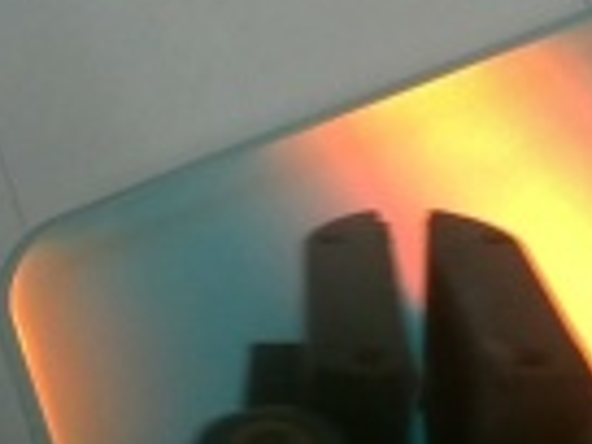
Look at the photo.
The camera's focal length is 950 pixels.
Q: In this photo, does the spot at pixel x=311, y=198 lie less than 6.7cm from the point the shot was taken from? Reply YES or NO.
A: NO
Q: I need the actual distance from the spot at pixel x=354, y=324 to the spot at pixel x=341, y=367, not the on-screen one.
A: Approx. 0.7cm
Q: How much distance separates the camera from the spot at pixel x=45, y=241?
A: Approx. 14.0cm
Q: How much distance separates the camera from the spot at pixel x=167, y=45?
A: Approx. 14.8cm
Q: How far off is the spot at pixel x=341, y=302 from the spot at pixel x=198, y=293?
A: Approx. 5.8cm
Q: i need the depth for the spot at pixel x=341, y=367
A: Approx. 7.2cm
